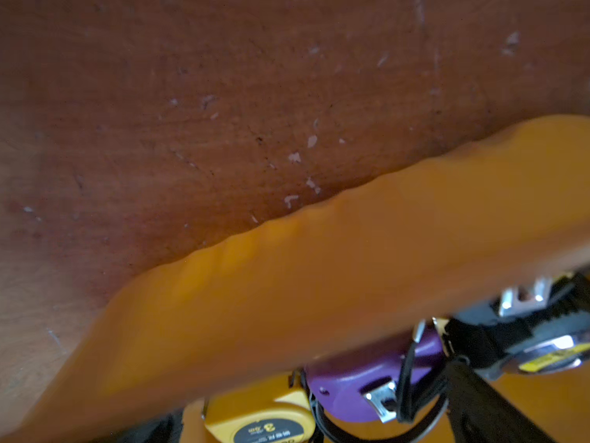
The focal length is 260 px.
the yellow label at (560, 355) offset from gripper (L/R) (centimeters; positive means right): +11.2
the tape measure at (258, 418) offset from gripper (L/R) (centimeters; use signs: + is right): -2.8
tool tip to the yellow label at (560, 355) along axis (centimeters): 1.8
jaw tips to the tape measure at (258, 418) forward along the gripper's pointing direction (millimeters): 20
